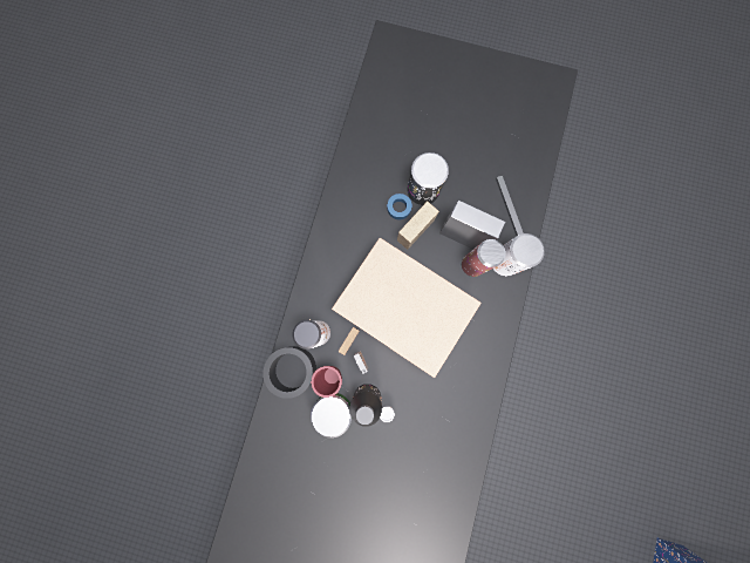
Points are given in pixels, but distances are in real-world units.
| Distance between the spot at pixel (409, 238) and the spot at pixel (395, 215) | 8.8cm |
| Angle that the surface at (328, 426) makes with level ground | 0 deg |
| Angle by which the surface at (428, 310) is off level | 0 deg |
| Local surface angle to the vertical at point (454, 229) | 0 deg |
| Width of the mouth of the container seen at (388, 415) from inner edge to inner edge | 2.8cm |
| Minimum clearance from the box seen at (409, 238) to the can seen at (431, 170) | 1.5cm |
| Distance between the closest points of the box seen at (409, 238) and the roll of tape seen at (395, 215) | 1.9cm |
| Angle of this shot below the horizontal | 83 deg |
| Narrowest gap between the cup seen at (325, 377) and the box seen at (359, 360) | 3.8cm |
